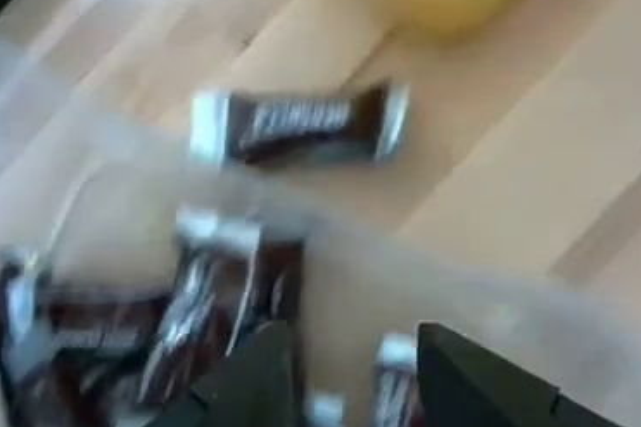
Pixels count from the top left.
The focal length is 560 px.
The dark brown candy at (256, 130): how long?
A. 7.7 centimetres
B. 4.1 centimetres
A. 7.7 centimetres
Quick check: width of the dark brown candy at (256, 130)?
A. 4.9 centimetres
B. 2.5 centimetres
B. 2.5 centimetres
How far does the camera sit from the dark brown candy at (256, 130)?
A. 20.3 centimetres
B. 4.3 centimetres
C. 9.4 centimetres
A. 20.3 centimetres
